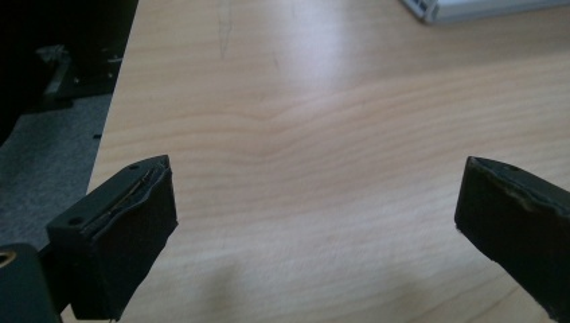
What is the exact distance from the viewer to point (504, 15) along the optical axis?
0.224 metres

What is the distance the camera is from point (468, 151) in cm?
15.9
